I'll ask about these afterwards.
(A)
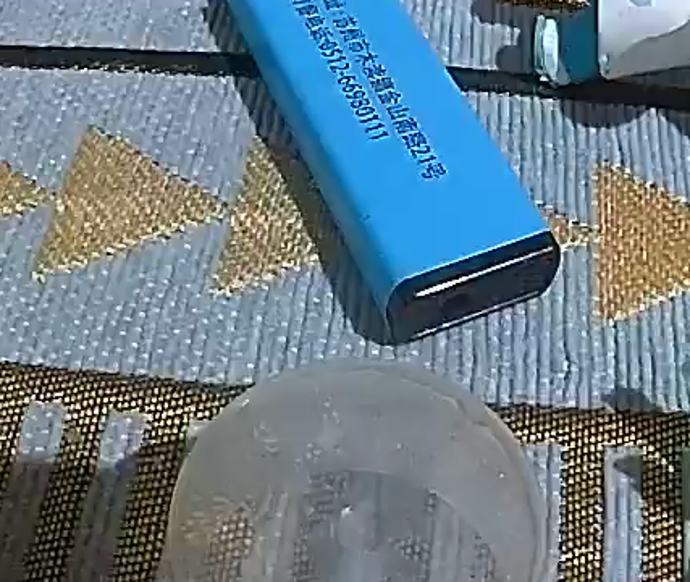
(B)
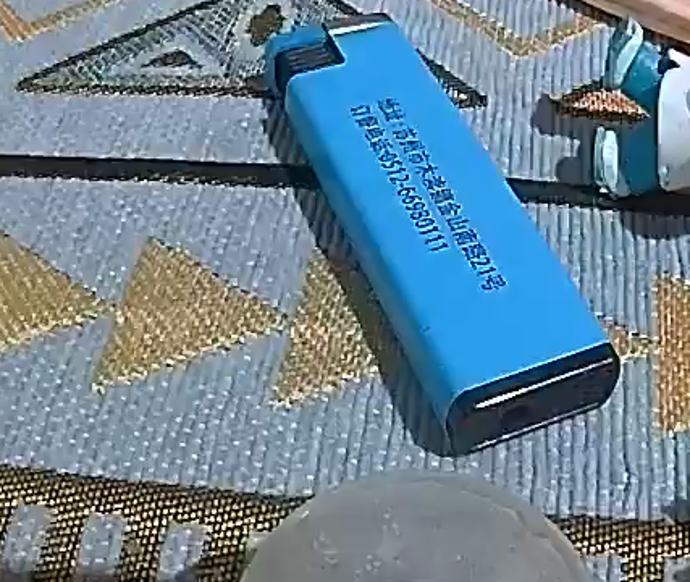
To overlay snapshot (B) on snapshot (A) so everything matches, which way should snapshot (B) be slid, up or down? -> up
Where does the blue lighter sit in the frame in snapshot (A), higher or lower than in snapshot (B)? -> higher
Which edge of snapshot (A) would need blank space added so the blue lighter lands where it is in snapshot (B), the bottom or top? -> top
